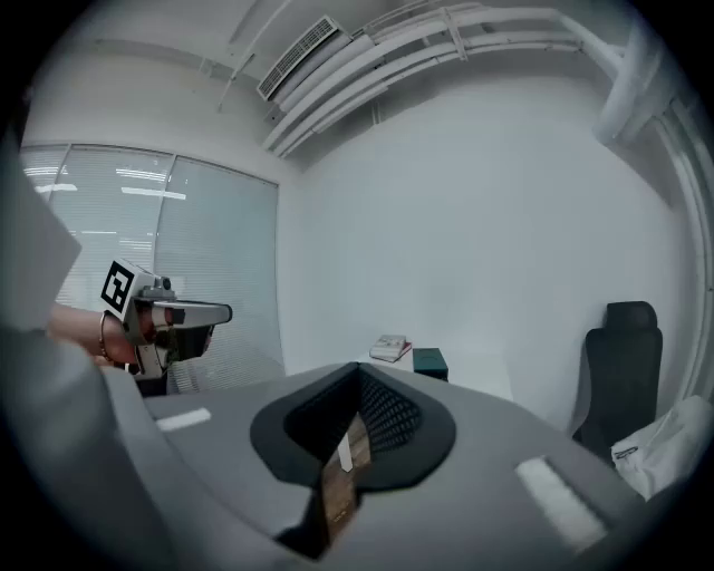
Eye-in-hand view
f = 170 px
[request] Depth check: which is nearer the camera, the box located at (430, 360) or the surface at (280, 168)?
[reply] The box located at (430, 360)
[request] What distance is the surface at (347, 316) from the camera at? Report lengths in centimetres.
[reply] Roughly 142 cm
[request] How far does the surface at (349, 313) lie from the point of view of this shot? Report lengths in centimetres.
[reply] Roughly 140 cm
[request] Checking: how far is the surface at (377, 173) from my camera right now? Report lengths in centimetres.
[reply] Roughly 122 cm
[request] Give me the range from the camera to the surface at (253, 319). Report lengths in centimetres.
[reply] Roughly 141 cm
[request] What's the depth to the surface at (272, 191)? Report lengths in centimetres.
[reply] Roughly 160 cm
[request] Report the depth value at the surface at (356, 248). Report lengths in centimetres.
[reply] Roughly 136 cm
